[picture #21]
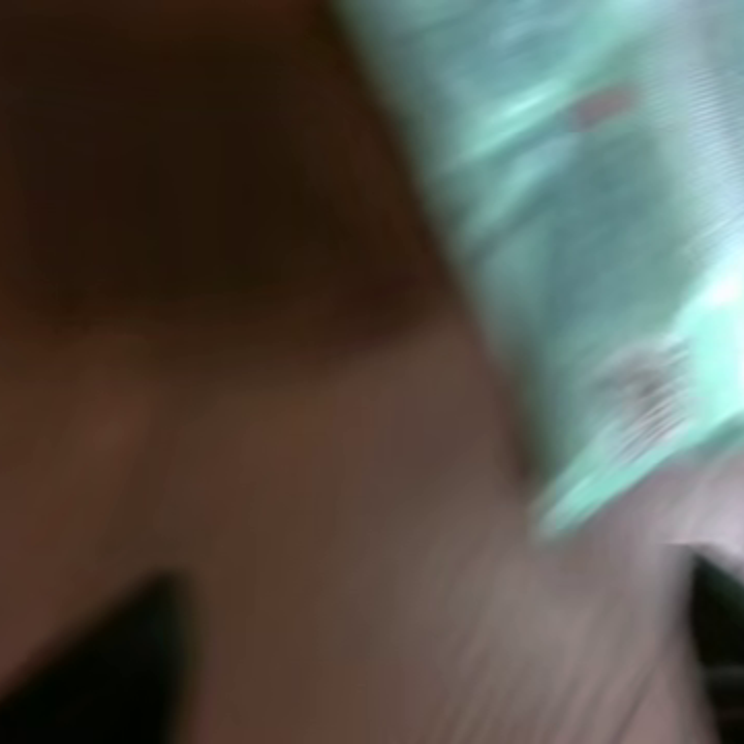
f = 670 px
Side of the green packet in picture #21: right.
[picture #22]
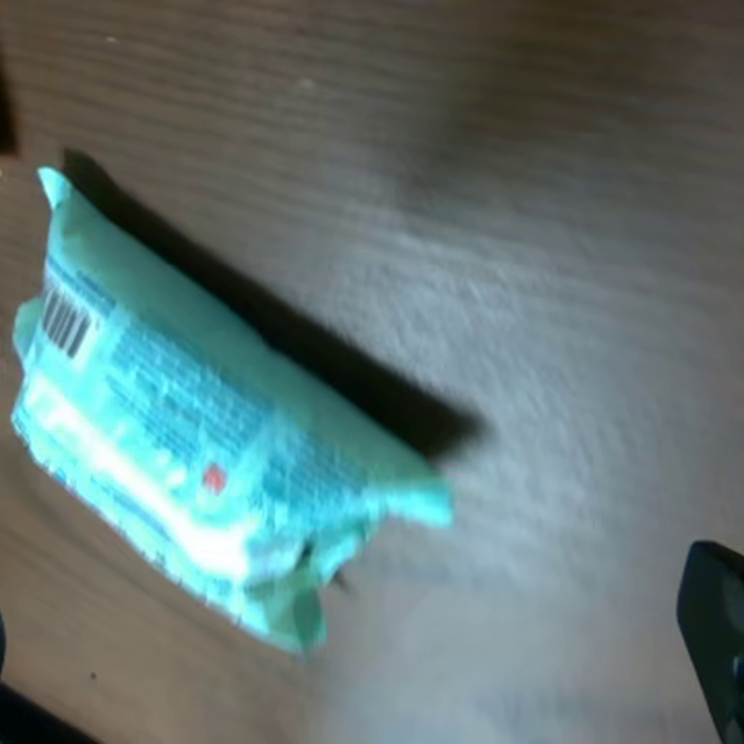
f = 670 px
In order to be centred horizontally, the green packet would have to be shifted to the right.
